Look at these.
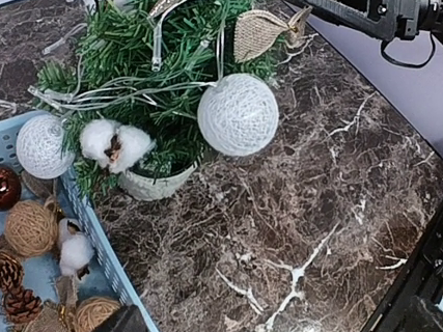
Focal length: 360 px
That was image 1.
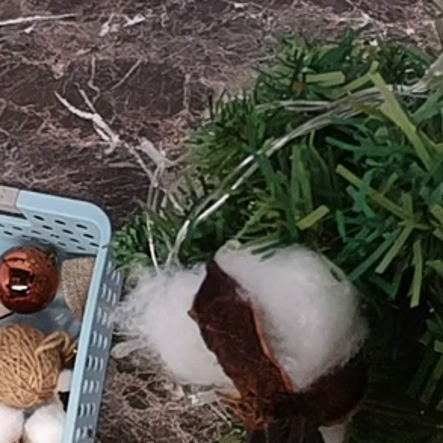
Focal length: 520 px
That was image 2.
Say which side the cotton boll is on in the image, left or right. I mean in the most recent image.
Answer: right
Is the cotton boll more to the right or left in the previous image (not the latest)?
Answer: left
